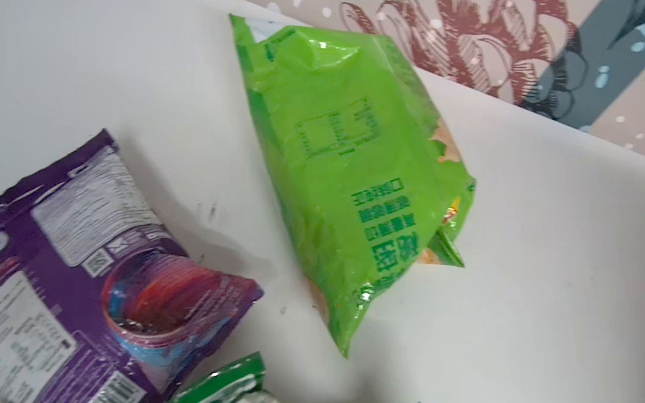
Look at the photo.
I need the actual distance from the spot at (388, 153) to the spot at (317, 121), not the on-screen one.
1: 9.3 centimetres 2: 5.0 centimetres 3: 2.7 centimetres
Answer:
2
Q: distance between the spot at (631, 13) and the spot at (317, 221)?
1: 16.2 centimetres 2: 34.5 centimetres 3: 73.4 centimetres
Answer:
2
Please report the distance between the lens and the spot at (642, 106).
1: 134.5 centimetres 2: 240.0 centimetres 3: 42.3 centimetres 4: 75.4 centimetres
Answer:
3
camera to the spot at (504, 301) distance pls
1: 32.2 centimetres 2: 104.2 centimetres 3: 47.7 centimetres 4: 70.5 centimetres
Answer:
1
